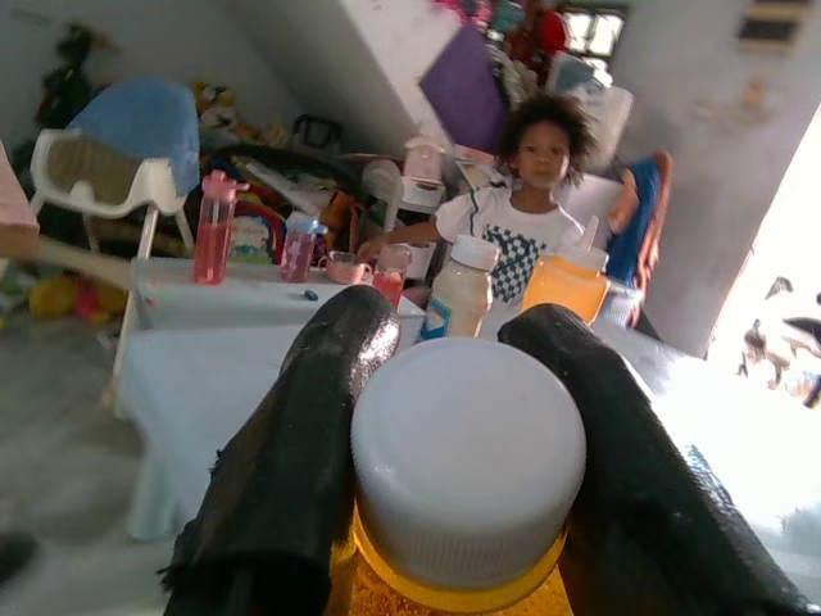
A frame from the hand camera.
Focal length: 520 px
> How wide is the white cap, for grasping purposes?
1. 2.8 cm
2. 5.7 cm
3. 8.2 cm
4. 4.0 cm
1
